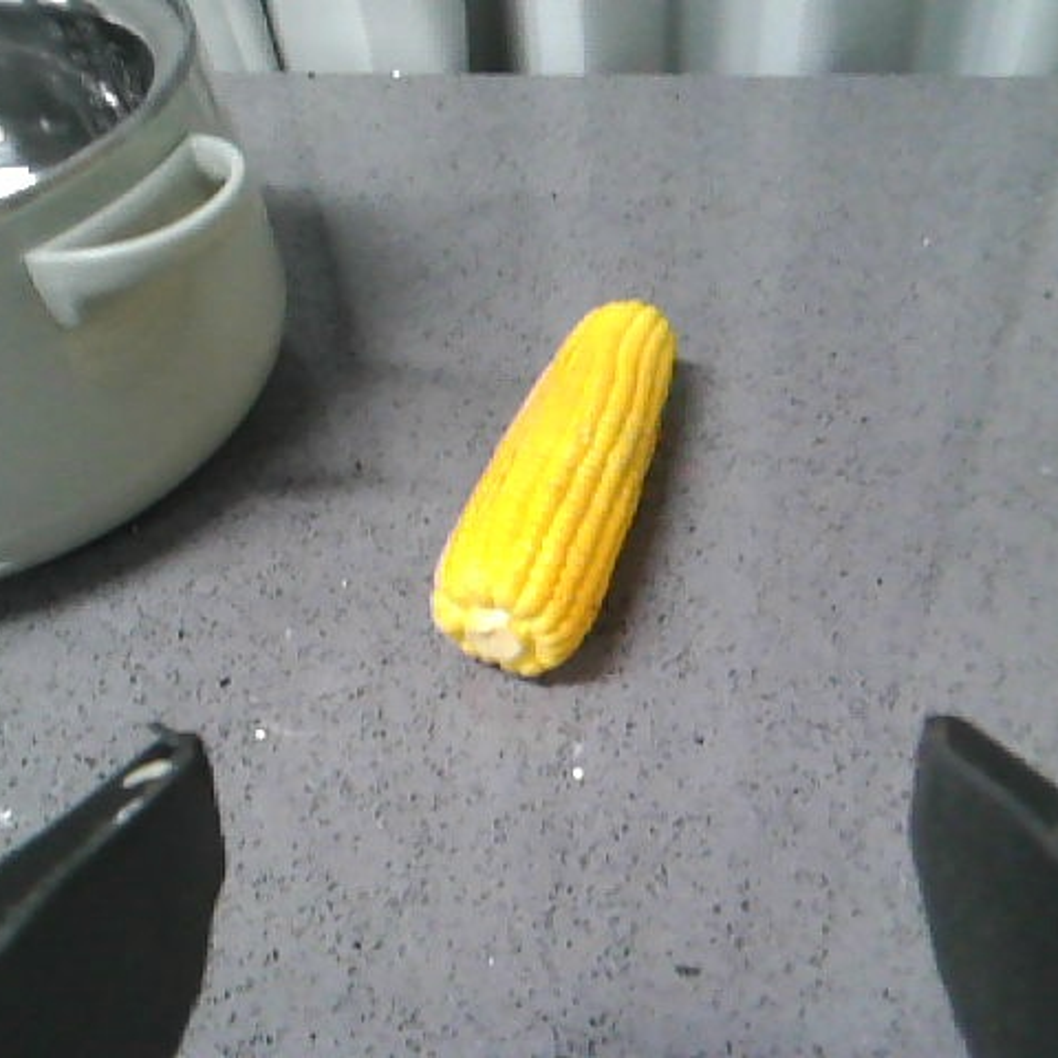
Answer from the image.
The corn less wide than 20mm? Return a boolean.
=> false
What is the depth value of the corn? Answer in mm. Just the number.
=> 310
